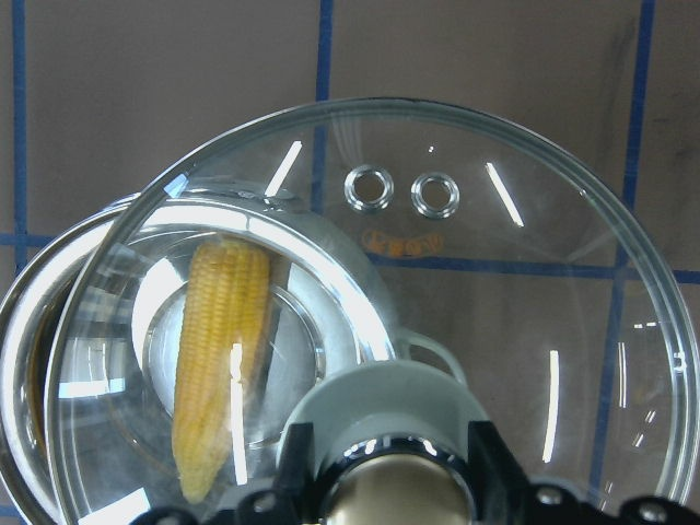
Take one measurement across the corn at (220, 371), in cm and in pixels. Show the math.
Real span: about 3.7 cm
Endpoints: (177, 366), (252, 376)
Span in pixels = sqrt((252 - 177)^2 + (376 - 366)^2) = 76 px
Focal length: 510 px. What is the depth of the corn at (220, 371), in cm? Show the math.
Distance = focal length * real span / span in pixels = 510 * 3.7 / 76 = 24.8 cm
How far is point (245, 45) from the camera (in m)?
0.390
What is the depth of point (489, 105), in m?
0.389
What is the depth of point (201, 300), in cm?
24.9
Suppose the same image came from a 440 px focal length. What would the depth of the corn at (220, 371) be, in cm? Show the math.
Distance = focal length * real span / span in pixels = 440 * 3.7 / 76 = 21.4 cm
